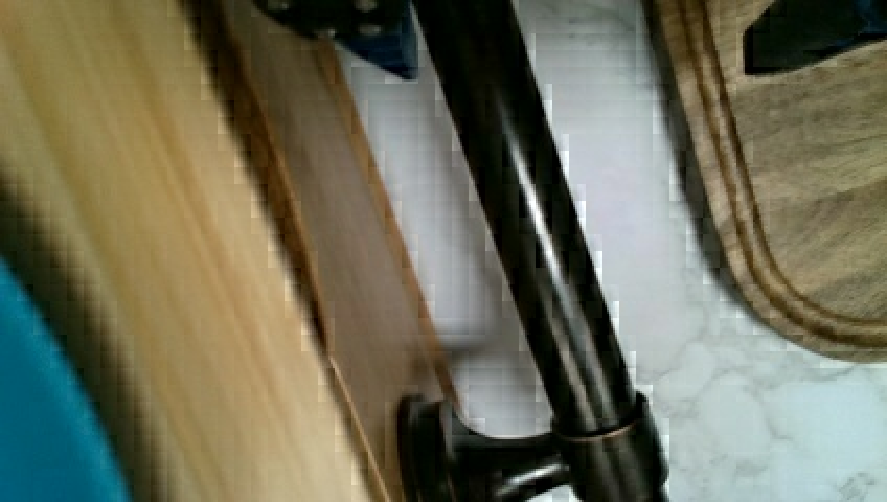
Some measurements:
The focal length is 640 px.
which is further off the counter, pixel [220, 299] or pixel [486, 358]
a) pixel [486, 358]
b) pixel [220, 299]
b
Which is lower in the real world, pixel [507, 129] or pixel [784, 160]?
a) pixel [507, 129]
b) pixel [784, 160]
b
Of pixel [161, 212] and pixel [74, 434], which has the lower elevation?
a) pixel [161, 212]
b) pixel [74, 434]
a
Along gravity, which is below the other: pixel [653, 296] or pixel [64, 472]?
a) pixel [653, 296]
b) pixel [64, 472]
a
